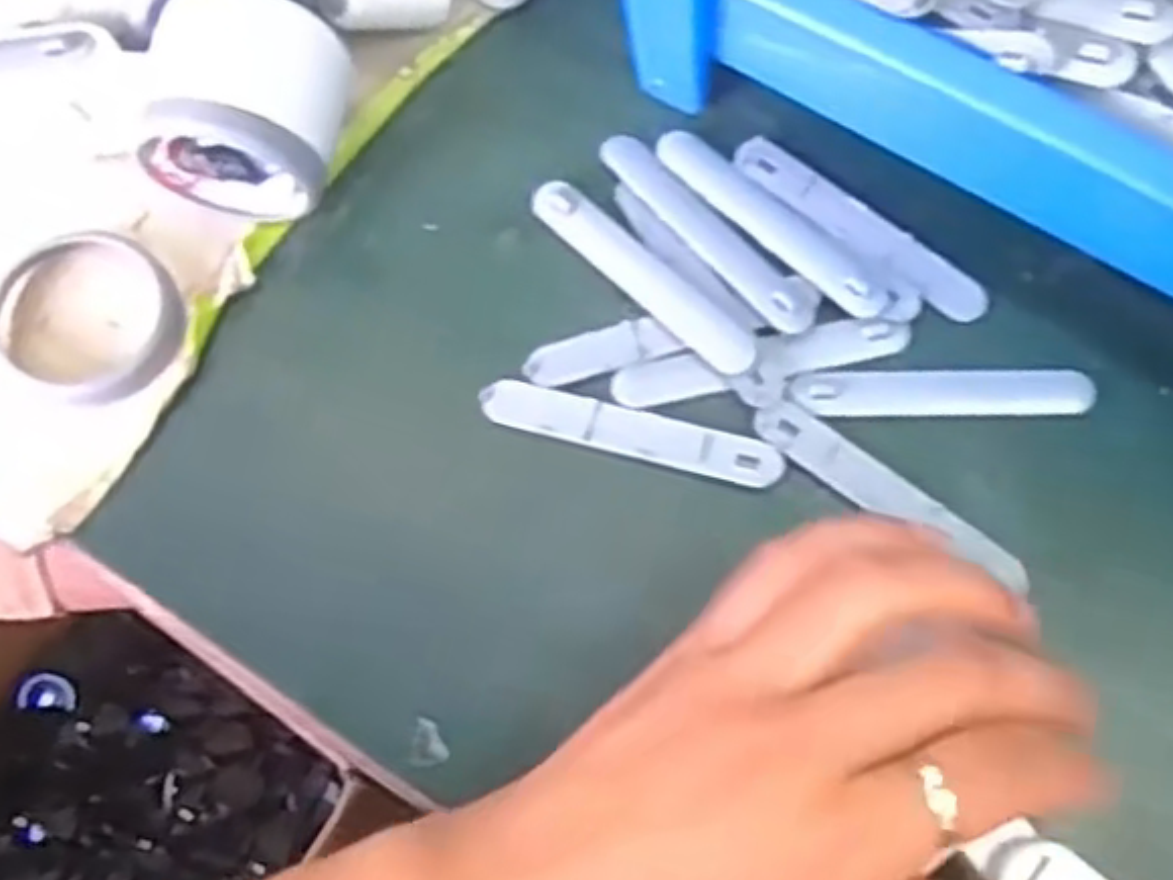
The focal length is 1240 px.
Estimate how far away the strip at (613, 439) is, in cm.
38.4
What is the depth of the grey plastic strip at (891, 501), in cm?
37.6
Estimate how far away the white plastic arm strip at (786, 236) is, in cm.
40.6
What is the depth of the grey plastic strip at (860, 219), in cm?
40.8
